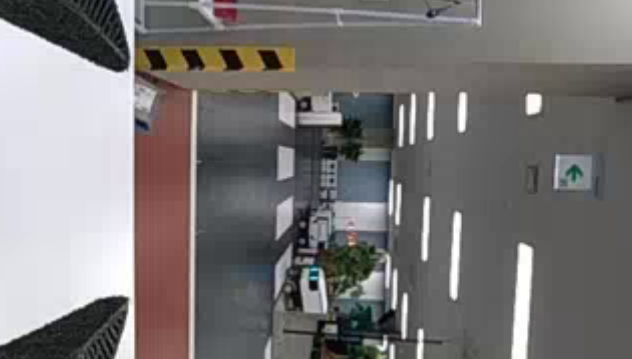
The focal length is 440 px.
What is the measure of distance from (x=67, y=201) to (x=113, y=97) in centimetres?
13.0

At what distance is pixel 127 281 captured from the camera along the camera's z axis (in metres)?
0.505

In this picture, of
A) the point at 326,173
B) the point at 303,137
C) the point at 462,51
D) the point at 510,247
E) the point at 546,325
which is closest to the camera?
the point at 462,51

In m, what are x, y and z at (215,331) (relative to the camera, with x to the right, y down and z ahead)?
(-0.881, 1.334, 3.756)

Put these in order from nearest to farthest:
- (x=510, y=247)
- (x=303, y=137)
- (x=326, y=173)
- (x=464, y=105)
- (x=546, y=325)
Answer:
(x=546, y=325) < (x=510, y=247) < (x=464, y=105) < (x=303, y=137) < (x=326, y=173)

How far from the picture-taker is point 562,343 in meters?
3.226

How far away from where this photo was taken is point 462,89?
2.571 metres

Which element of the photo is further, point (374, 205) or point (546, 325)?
point (374, 205)

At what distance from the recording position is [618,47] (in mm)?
1901

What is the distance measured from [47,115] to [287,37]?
1765mm

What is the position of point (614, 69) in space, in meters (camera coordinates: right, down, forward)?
(1.333, -0.493, 1.968)

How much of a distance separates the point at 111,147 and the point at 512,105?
458.5cm

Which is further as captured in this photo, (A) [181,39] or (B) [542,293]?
(B) [542,293]

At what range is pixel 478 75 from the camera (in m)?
2.205

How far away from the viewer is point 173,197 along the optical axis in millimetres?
2795

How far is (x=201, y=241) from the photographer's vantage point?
10.988ft

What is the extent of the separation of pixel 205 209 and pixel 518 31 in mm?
2487

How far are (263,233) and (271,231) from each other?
1.837 feet

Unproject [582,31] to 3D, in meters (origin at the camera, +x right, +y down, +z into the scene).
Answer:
(1.157, -0.645, 1.911)

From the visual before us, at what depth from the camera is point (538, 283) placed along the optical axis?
368.5cm

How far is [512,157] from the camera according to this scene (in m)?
4.378

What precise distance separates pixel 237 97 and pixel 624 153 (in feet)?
10.430

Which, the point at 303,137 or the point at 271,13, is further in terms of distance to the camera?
the point at 303,137
